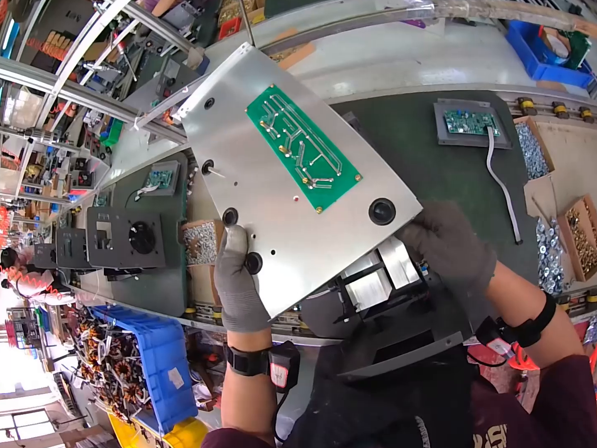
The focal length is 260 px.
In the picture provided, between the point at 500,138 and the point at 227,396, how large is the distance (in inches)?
29.77

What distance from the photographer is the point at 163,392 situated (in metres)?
0.624

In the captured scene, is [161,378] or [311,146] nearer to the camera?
[311,146]

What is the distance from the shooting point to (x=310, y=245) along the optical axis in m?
0.799

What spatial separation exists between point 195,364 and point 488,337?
1332 mm

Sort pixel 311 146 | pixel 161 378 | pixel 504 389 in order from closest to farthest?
pixel 311 146 → pixel 504 389 → pixel 161 378

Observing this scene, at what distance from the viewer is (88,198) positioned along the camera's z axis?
4.029 feet

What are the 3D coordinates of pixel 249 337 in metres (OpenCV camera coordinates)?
(-0.060, 0.139, 0.288)

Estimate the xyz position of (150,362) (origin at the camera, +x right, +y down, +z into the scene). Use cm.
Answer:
(-47.7, 43.6, 62.9)

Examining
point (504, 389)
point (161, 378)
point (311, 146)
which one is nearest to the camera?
point (311, 146)

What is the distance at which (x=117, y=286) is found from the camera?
1.006 metres

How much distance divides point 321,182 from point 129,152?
125.4 cm

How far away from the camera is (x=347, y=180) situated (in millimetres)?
256

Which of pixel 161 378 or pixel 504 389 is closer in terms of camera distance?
pixel 504 389

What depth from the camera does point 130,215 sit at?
2.476 ft

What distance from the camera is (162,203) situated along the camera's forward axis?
92.9cm

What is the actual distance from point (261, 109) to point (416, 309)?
388 mm

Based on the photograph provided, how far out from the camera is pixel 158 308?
844 millimetres

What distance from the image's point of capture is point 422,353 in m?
0.218

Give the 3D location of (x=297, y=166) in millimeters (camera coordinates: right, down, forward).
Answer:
(-2, -65, 288)

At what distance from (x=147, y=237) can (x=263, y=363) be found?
2.368 feet

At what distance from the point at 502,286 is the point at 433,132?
448 millimetres
